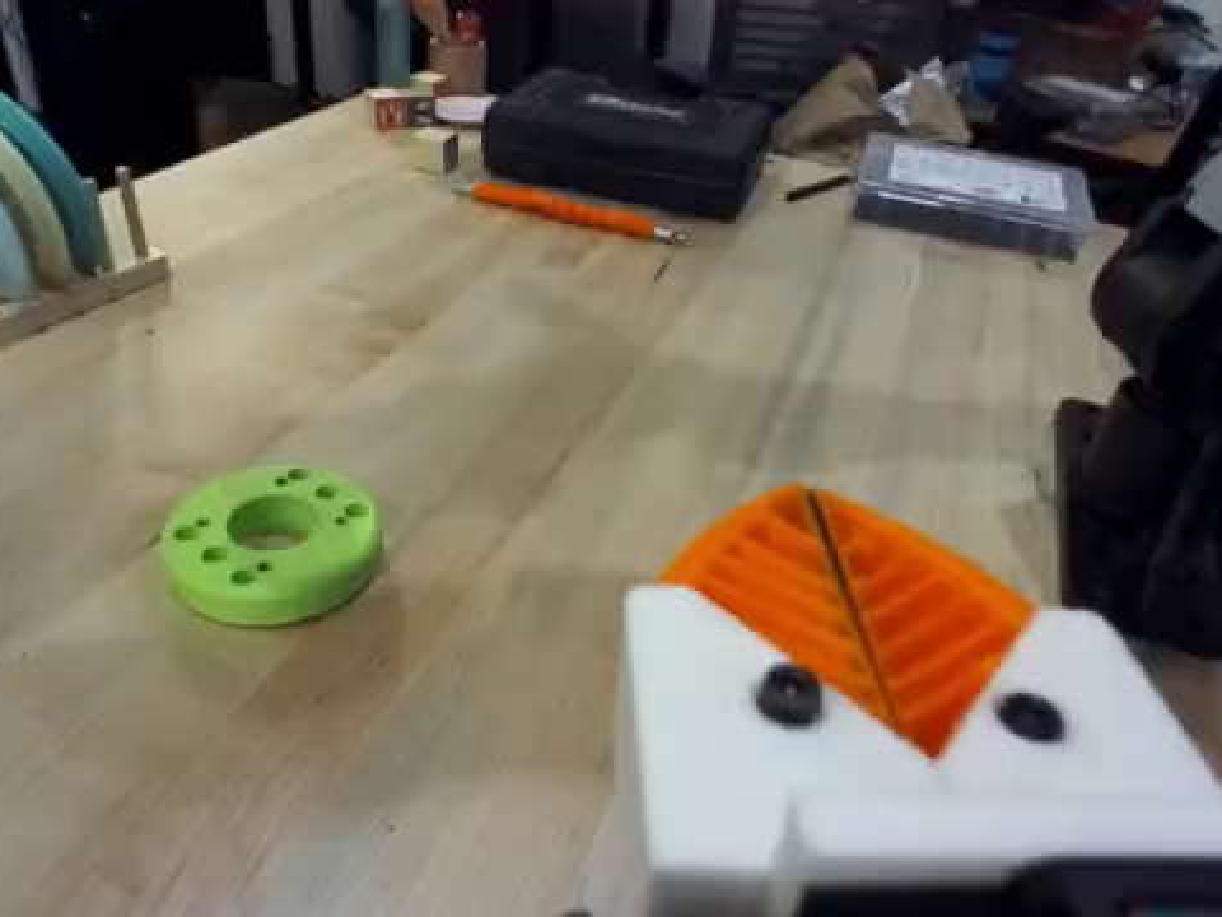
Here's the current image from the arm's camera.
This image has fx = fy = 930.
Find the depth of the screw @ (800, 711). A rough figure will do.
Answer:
11cm.
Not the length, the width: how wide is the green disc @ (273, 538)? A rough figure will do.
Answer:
9cm.
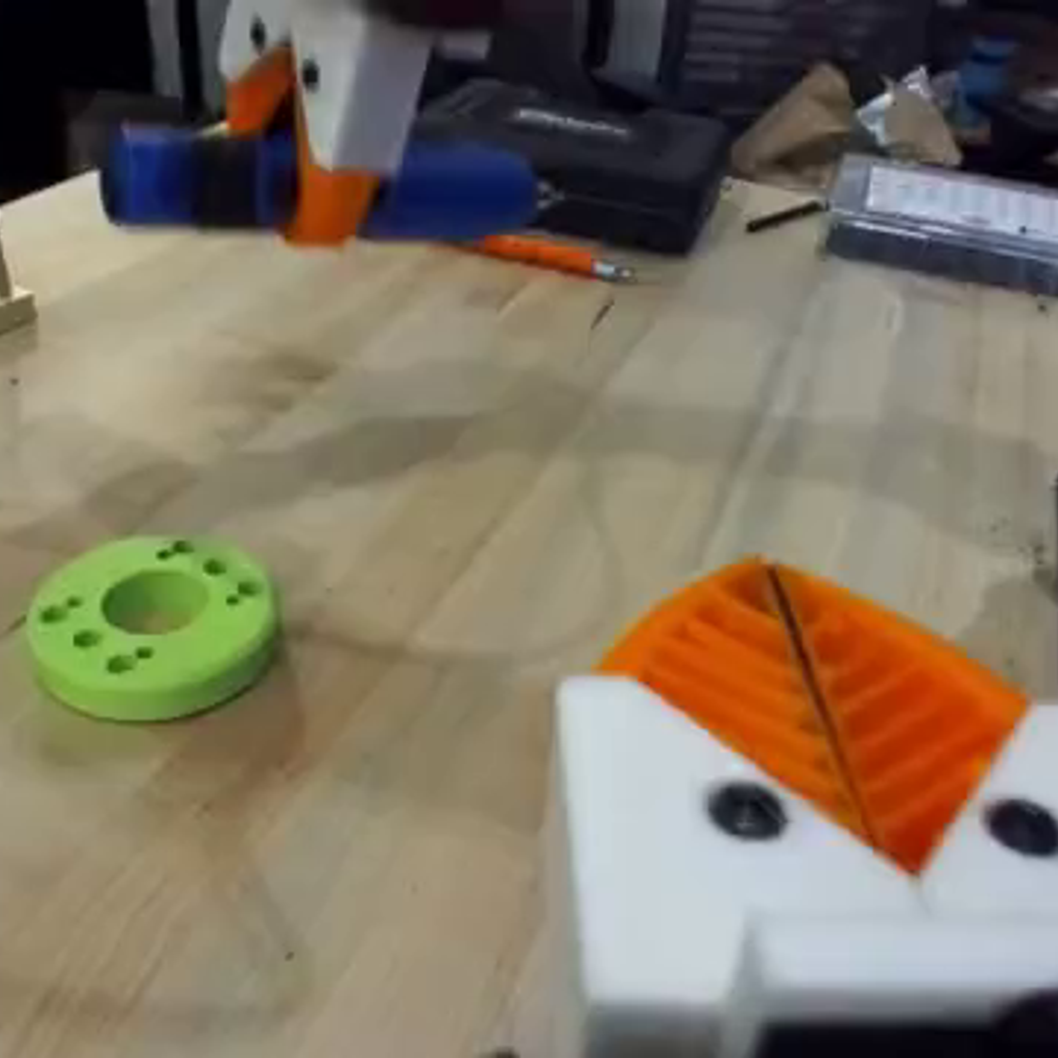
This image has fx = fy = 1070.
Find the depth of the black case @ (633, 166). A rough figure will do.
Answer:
76cm.
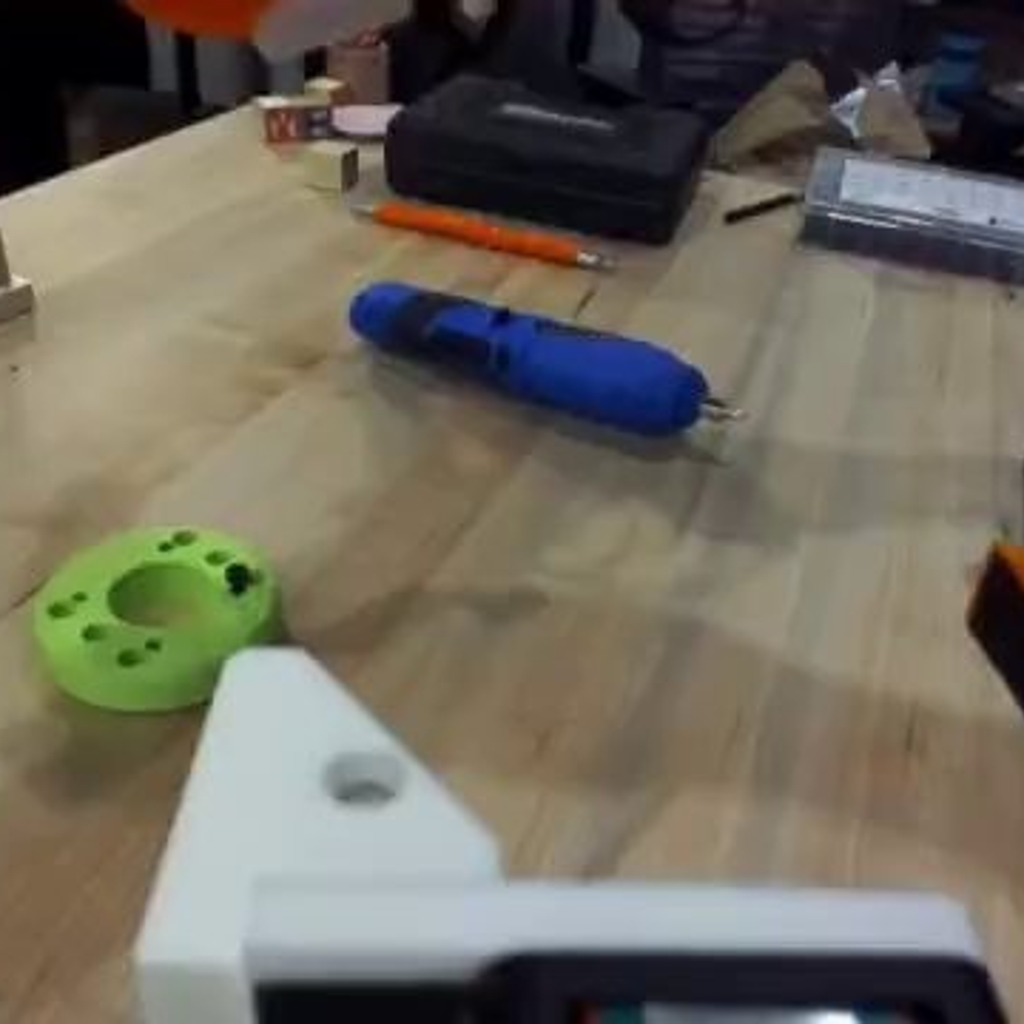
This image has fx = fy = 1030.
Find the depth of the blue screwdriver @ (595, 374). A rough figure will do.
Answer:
53cm.
